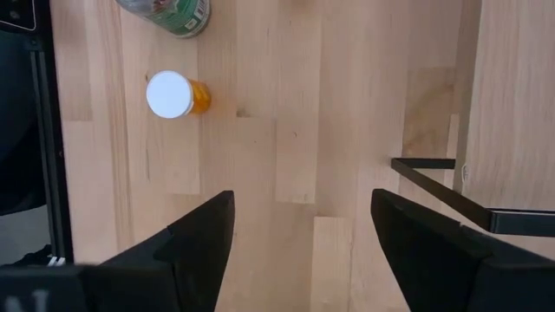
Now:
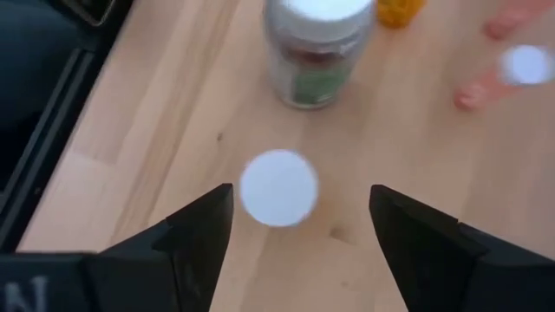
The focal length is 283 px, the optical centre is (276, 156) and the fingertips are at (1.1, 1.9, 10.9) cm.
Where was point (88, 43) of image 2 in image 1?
[36, 45]
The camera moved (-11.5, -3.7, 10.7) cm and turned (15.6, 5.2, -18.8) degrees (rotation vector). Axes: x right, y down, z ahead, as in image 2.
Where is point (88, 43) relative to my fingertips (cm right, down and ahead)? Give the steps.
Same point in image 1: (36, 45)
Lens distortion: small
Without the rotation = (36, 45) rotated by (-15.6, -5.2, 18.8) degrees = (53, 50)
Disparity in x = 53 - 88 = -35 px
Pixels from centre = 53 - 276 = -223 px
Depth = (focal length * move right - pixels from centre * move ahead) / disparity = (283 * (-11.5) - (-223) * 10.7) / (-35) = (-3254.5 - (-2386.1)) / (-35) = -868.4 / (-35) = 24.8 cm
Right of the camera: about -16.7 cm
Down from the camera: about -10.0 cm
Offset = (right, down, depth) - fingertips = (-16.7, -10.0, 24.8) - (1.1, 1.9, 10.9) = (-17.8, -11.9, 13.9) cm
Between the fingers? no
